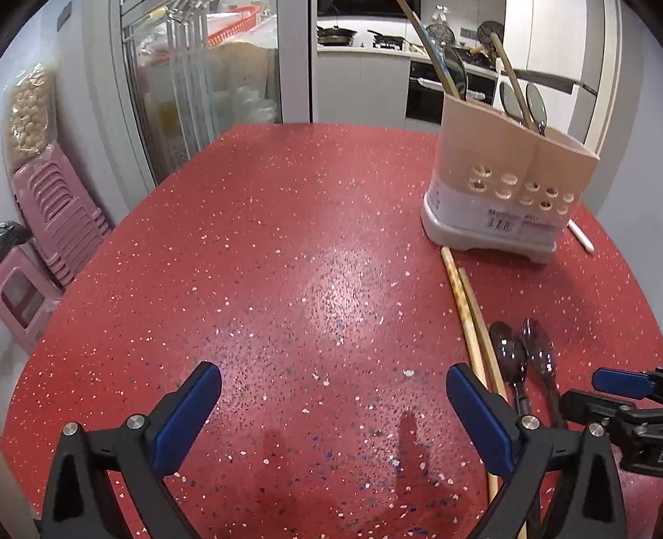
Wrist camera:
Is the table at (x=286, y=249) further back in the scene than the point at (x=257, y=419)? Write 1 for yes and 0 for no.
1
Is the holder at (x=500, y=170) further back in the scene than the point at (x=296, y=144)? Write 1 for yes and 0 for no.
0
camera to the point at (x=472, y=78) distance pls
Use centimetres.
129.8
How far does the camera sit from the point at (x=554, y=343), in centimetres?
16.0
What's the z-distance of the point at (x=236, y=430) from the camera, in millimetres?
128
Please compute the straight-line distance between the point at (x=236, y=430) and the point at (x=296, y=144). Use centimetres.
43.6
